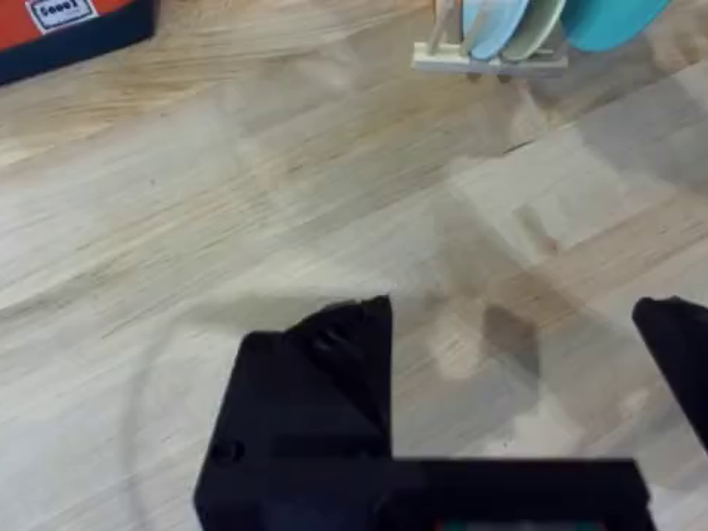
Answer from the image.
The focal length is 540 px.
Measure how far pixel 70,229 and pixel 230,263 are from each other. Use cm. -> 11.1
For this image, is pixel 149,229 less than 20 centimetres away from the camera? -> No.
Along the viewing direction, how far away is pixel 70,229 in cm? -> 38.8
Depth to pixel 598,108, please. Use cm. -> 43.7
